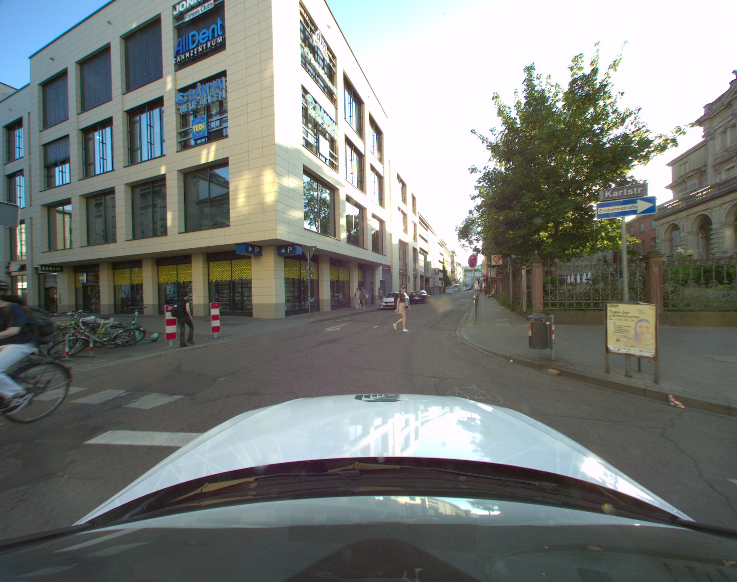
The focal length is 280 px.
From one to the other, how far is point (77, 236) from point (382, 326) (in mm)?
21840

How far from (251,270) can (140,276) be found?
975 cm

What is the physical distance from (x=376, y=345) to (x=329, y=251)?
32.4ft

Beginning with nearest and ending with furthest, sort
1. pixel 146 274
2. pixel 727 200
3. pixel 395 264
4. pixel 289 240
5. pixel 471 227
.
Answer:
pixel 471 227 → pixel 289 240 → pixel 146 274 → pixel 727 200 → pixel 395 264

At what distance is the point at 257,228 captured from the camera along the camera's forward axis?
42.5 ft

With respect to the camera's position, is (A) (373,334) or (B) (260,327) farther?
(B) (260,327)

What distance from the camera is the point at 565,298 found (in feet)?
35.4

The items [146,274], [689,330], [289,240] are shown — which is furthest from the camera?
[146,274]

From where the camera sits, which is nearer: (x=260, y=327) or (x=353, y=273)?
(x=260, y=327)

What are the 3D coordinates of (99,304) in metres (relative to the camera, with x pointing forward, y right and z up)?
(20.52, -20.44, -1.12)

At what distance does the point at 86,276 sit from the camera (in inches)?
806

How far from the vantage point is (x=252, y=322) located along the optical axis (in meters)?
14.2

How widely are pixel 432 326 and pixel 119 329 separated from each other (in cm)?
1054

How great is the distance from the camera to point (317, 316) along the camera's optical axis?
16.7 metres

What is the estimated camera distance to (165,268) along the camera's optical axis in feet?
59.0

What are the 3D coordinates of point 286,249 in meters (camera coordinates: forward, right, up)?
(14.24, -4.50, 2.04)

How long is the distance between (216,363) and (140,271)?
17693mm

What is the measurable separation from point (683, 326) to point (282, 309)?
628 inches

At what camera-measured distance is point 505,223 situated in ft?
39.4

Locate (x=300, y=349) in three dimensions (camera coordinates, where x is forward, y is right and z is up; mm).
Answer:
(7798, -2069, -1669)

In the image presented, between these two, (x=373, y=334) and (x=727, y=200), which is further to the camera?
(x=727, y=200)

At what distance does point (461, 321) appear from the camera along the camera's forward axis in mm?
13915

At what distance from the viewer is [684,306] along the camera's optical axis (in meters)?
10.2
